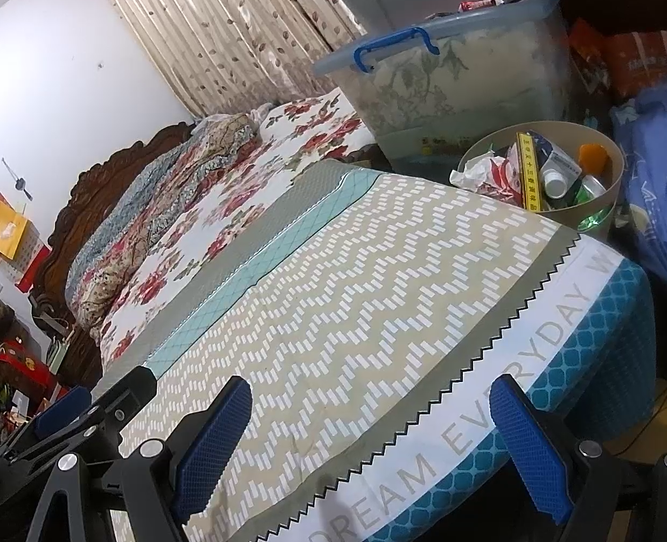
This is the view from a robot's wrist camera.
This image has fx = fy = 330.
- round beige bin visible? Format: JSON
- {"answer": true}
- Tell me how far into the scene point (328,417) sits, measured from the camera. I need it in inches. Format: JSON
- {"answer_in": 9.0}
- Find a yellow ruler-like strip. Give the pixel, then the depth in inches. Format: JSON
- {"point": [527, 173], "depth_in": 12.2}
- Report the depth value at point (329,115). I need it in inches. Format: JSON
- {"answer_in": 46.0}
